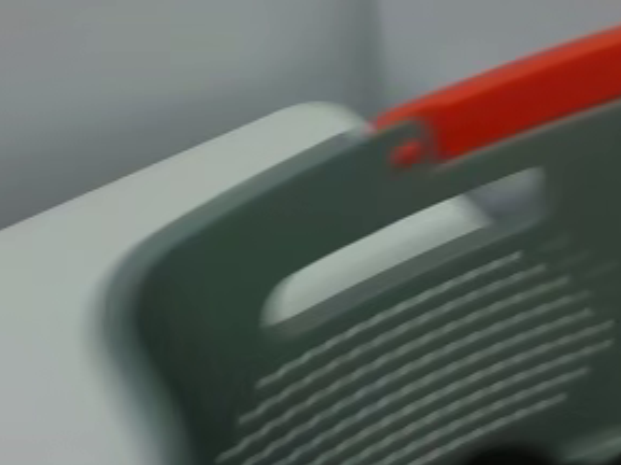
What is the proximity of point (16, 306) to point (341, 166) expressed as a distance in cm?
29.8

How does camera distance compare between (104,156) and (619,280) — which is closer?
(619,280)

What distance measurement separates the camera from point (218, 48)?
81.2 cm

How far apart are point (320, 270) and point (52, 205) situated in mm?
222

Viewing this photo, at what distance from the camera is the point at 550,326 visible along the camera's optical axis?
520 millimetres

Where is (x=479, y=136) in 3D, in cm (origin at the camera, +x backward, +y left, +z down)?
(-45.7, -5.9, -3.3)

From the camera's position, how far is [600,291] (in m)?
0.516

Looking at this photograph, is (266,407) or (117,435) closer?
(266,407)

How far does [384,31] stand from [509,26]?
0.413ft

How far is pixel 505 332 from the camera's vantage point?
51.3 cm

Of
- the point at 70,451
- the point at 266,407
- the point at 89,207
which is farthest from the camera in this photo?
the point at 89,207

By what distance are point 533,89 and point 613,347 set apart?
130mm

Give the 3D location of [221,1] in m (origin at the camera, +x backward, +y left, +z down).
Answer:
(-0.794, 0.054, -0.141)

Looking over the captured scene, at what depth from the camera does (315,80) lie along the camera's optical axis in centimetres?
85.8

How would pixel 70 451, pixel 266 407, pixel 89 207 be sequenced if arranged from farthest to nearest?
1. pixel 89 207
2. pixel 70 451
3. pixel 266 407

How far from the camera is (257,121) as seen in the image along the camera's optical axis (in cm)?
79.0

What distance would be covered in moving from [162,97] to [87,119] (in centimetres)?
5.0

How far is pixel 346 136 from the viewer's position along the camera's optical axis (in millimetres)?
433

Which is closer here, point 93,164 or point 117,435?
point 117,435

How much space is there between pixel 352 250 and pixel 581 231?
19.1cm

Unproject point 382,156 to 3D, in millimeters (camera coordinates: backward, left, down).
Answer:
(-439, -24, -26)

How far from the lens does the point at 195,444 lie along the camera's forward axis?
0.440 metres

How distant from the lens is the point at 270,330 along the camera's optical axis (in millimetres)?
449
